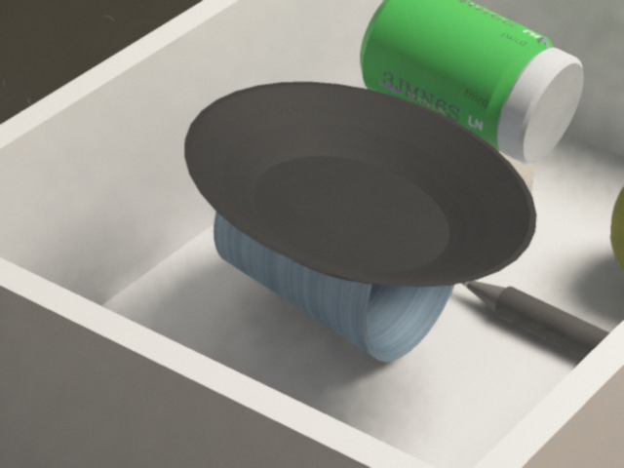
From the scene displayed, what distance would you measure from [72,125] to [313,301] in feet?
0.44

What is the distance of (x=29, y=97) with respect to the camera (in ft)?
3.72

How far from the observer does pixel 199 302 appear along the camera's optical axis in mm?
975

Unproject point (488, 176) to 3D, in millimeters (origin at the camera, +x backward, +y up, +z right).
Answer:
(-895, 25, 78)

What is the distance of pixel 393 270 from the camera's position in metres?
0.84

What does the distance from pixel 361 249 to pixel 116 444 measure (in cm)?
13.4

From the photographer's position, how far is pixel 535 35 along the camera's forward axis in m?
0.96

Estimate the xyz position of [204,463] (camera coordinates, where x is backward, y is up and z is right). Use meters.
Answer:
(-0.764, -0.086, -0.040)

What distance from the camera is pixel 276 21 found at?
1011 mm

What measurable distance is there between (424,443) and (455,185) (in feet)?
0.37

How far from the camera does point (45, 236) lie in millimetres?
919

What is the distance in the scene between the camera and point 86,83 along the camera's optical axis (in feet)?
3.00

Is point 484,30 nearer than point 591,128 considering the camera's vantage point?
Yes

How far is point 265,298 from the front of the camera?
0.98 metres

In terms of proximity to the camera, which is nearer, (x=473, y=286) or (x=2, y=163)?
(x=2, y=163)

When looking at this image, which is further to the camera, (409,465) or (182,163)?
(182,163)

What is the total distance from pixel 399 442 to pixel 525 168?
0.662 ft
